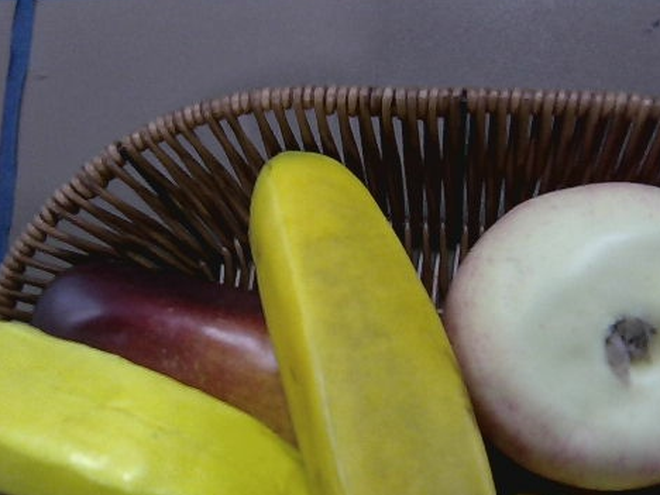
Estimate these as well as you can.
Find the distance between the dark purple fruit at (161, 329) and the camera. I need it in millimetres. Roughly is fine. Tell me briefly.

That's 184 mm.

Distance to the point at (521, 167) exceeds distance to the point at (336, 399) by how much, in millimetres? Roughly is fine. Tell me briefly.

Estimated 58 mm.

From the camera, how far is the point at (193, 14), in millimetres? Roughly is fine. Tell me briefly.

About 259 mm from the camera.

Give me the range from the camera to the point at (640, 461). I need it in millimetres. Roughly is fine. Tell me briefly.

Depth: 141 mm.

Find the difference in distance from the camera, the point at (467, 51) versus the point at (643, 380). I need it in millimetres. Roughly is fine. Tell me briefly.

92 mm farther.

